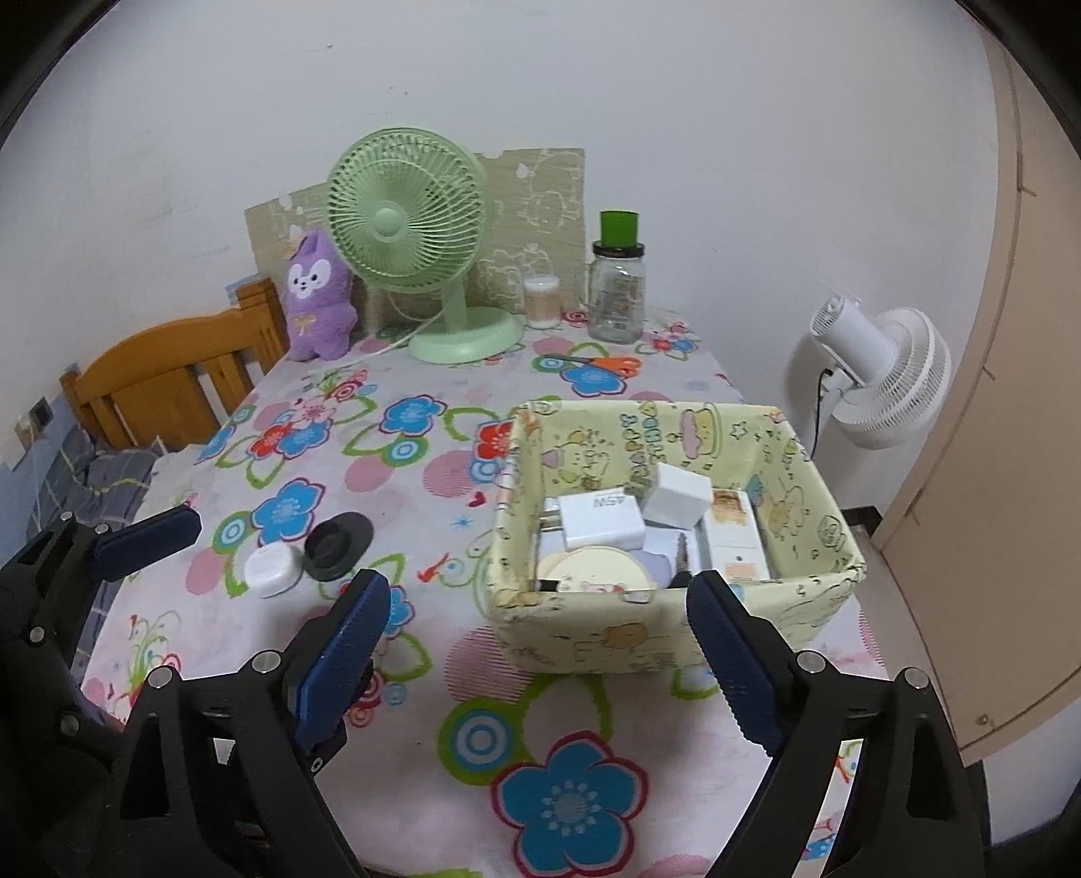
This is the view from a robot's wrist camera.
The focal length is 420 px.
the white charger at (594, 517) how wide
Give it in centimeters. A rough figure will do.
6
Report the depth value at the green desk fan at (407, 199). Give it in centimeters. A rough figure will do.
37
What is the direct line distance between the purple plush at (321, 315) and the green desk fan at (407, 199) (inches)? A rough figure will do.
11
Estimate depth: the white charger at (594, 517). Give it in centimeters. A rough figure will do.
29
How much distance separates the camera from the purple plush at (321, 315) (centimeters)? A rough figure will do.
56
